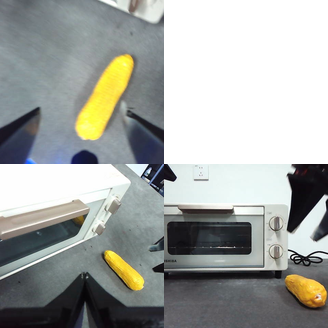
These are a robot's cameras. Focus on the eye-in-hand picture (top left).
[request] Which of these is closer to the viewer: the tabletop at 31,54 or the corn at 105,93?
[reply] The corn
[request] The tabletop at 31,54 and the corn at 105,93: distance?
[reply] 150 mm
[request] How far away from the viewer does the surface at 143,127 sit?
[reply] 97 mm
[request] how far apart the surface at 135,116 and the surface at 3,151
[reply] 87 mm
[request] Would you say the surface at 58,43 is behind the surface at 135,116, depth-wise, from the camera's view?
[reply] Yes
